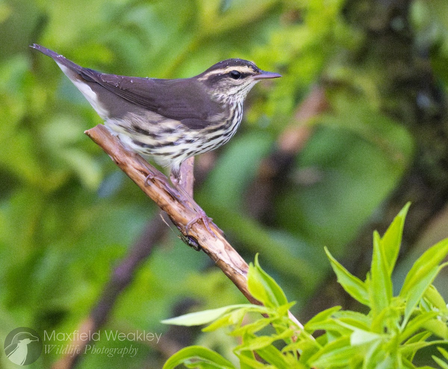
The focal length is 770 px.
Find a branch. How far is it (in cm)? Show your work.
Pixel: (176, 210)
Edges: (94, 128), (298, 325)
Size in the image = √((298 - 94)² + (325 - 128)²) = 284 px
True size ≈ 13.9 cm
Distance from the camera = focal length · true size / size in the image = 770 · 13.9 / 284 = 37.7 cm
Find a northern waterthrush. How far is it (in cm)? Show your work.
Pixel: (168, 108)
Edges: (33, 47), (241, 111)
Size in the image = √((241 - 33)² + (111 - 47)²) = 218 px
True size ≈ 12.3 cm
Distance from the camera = focal length · true size / size in the image = 770 · 12.3 / 218 = 43.4 cm
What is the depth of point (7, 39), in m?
0.51
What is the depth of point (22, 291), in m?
0.51
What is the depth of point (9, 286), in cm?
50.2
